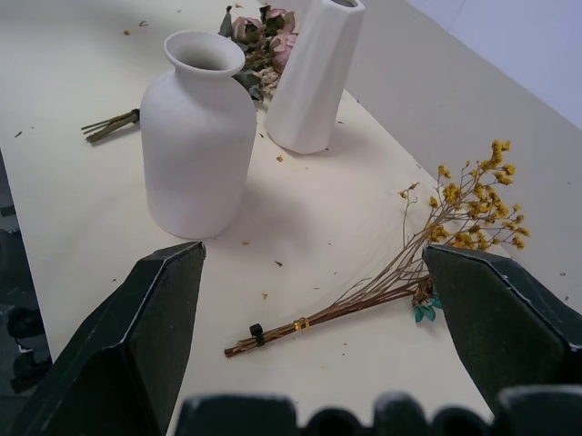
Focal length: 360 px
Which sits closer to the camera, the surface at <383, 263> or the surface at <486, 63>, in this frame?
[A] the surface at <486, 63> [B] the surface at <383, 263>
B
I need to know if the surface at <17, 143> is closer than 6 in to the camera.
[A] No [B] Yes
A
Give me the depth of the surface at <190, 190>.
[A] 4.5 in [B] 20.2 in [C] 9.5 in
C
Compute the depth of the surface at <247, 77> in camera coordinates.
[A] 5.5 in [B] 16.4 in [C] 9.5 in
B
